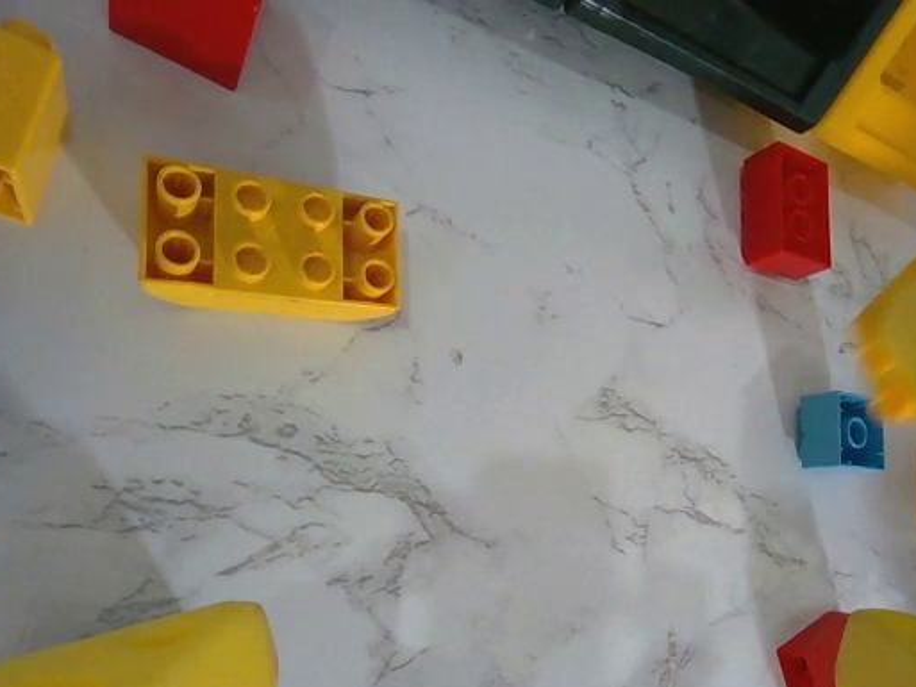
If the yellow brick at (243,241) were moved to the other side of the blue brick at (840,432), which way would it travel in the picture, left or right? right
Turned a quarter turn counterclockwise, would the yellow brick at (243,241) sit above the blue brick at (840,432) in the picture? no
Would `dist(the blue brick at (840,432)) > dist(the yellow brick at (243,241))` evaluate to true, with dist measured from the camera? yes
A shout from the camera bounces off each object. Which of the blue brick at (840,432) or the yellow brick at (243,241) sends its echo back slower? the blue brick
